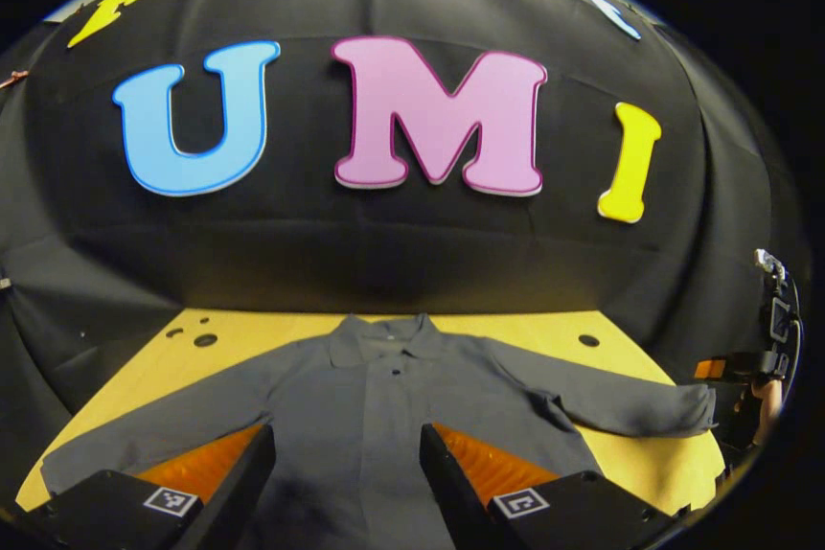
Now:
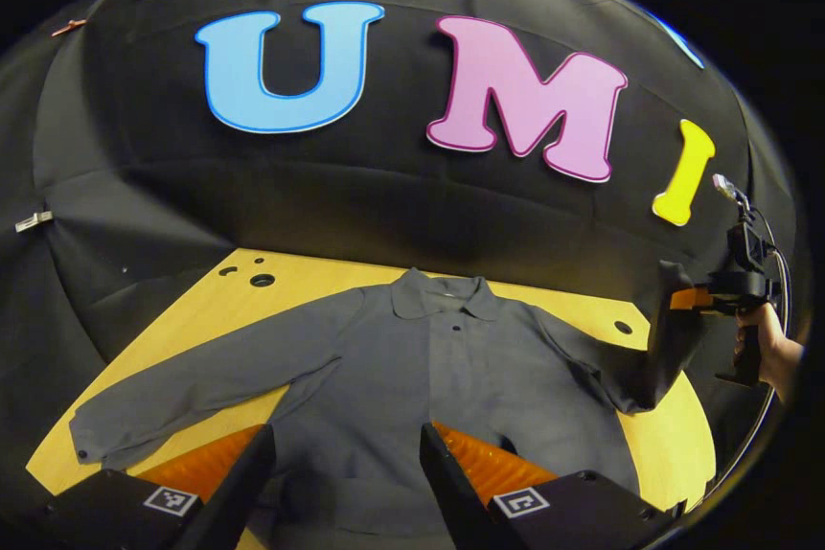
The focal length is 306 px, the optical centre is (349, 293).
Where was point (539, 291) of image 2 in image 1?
[492, 318]
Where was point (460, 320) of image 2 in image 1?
[400, 363]
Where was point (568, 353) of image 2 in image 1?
[523, 381]
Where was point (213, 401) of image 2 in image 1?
[154, 459]
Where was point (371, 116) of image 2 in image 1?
[279, 164]
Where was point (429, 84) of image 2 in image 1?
[333, 120]
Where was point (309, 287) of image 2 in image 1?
[250, 344]
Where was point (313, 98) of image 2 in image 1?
[221, 153]
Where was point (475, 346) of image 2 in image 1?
[416, 388]
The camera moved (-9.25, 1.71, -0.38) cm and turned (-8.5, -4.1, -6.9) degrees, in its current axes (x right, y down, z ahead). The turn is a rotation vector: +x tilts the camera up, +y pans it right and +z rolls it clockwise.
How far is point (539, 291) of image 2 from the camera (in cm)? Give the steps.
In image 1: (492, 318)
Lens distortion: too large to triangulate
Depth by eye ≈ 65.5 cm
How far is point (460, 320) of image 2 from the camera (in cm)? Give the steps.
In image 1: (400, 363)
Lens distortion: too large to triangulate
Depth by eye ≈ 56.6 cm
